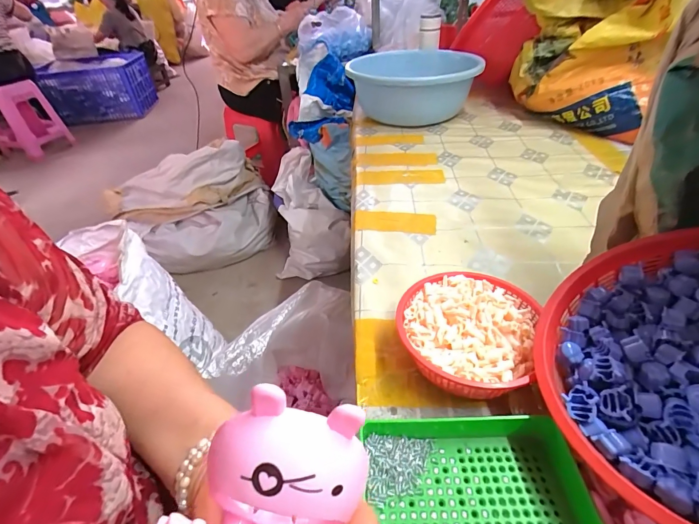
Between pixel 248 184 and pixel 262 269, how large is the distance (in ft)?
1.282

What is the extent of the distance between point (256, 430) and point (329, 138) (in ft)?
3.790

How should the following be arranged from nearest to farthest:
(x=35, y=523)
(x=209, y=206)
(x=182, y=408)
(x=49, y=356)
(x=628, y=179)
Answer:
(x=35, y=523), (x=49, y=356), (x=182, y=408), (x=628, y=179), (x=209, y=206)

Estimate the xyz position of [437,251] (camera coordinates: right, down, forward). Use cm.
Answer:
(12.1, -1.5, 48.5)

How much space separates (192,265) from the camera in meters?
1.370

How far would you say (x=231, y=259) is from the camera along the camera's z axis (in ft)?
4.645

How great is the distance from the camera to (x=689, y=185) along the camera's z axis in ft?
1.007

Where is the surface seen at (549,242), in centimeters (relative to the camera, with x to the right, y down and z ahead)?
(27.4, -2.7, 48.6)

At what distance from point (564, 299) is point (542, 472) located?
0.139 metres

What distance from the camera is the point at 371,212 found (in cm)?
57.2

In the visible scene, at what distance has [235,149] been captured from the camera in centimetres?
149.5

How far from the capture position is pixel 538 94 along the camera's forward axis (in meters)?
0.798

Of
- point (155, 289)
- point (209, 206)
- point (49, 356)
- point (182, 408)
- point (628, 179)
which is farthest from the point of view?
point (209, 206)

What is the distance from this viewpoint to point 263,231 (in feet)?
4.955

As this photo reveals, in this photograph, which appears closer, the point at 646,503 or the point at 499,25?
the point at 646,503

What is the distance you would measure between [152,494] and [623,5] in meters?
1.044

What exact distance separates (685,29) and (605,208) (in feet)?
0.513

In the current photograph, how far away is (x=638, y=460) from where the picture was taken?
0.224 meters

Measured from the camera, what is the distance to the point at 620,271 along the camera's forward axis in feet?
1.003

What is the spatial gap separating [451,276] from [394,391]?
133mm

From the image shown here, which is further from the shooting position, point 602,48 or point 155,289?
point 602,48

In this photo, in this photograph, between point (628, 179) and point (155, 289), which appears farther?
point (155, 289)

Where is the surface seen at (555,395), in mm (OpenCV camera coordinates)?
(148, 96, 254)
